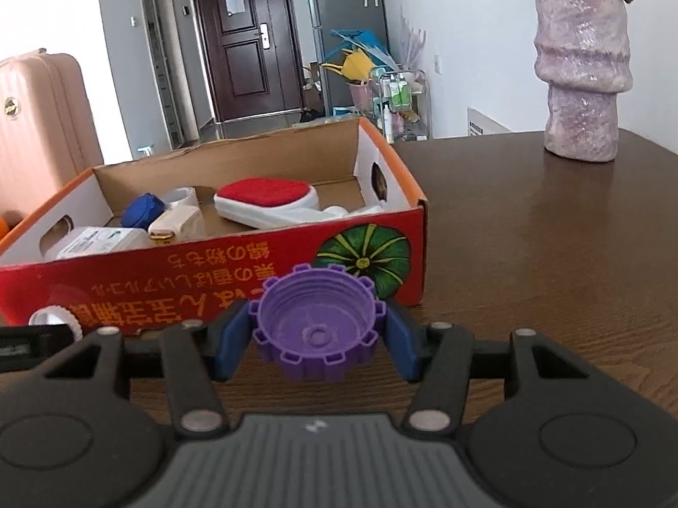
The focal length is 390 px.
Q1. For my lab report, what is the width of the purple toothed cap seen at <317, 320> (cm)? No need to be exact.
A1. 5 centimeters

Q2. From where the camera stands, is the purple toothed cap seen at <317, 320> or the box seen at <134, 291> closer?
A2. the purple toothed cap

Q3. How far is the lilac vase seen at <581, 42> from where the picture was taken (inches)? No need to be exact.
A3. 13 inches

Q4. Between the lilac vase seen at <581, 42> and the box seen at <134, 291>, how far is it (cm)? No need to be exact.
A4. 50 centimeters

